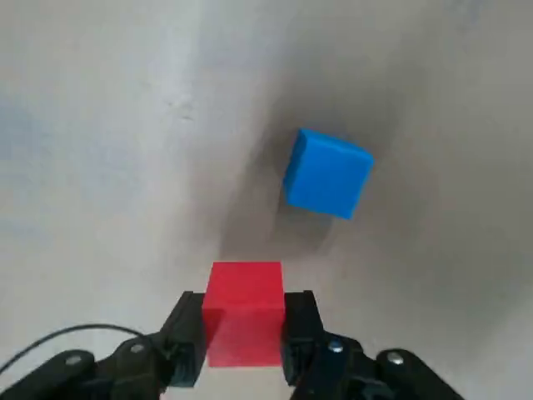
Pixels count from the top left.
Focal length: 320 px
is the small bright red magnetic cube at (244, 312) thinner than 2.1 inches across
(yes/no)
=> Yes
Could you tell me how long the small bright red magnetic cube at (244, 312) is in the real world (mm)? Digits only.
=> 44
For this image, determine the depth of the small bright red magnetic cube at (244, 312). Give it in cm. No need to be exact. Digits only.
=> 12
